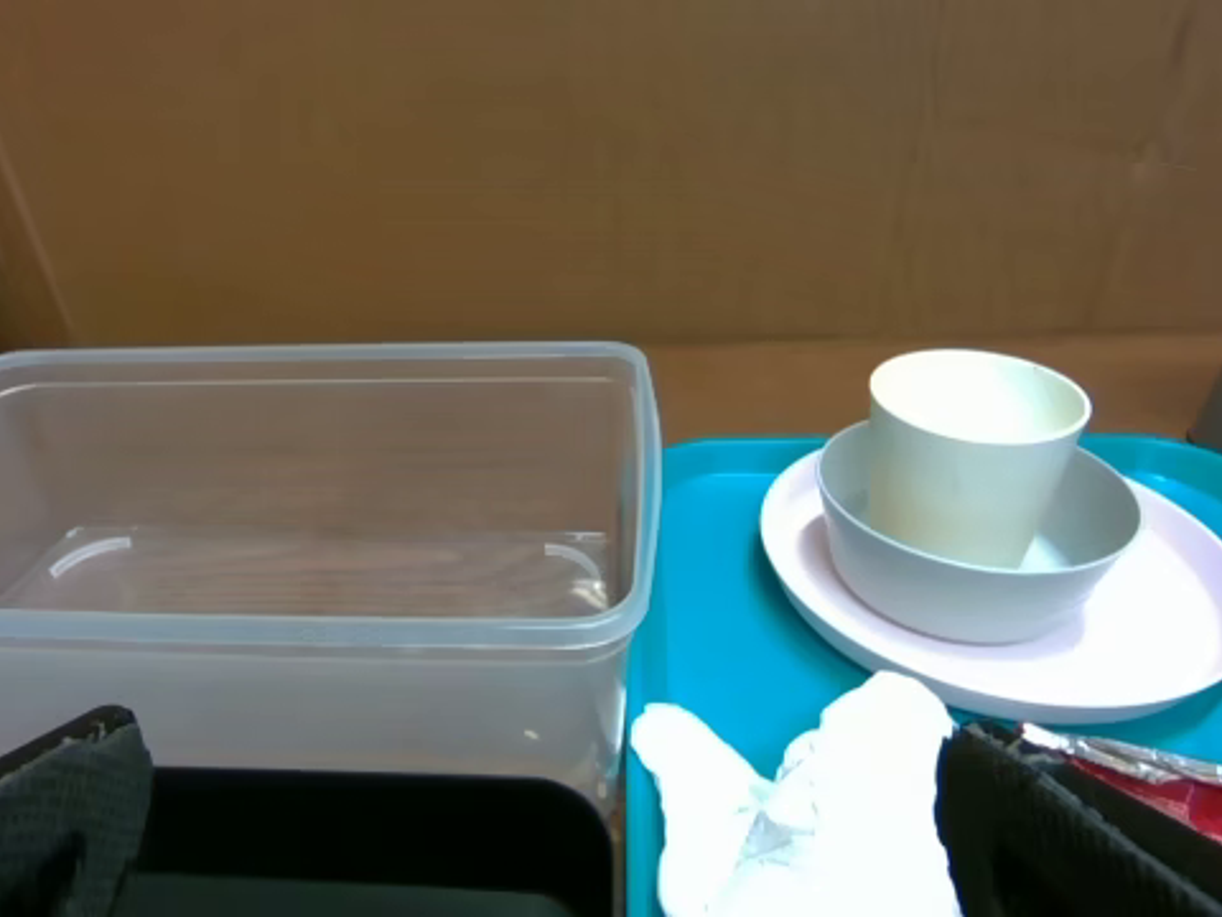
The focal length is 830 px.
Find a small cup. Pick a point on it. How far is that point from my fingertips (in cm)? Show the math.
Where the fingertips would meet: at (539, 750), depth: about 9.5 cm
Small cup: at (943, 492), depth: about 30.0 cm
Forward = object depth - fingertip depth = 30.0 - 9.5 = 20.5 cm
Right of the fingertips: about 14.5 cm
Down from the fingertips: about -2.1 cm
Total distance = sqrt(forward^2 + right^2 + down^2) = sqrt(20.5^2 + 14.5^2 + (-2.1)^2) = 25.2 cm
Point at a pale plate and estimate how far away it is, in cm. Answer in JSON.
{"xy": [1159, 638], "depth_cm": 30.5}
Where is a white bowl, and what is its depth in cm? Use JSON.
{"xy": [955, 599], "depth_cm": 30.1}
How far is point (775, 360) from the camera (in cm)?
56.9
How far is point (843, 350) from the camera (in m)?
0.58
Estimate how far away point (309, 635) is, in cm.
22.1
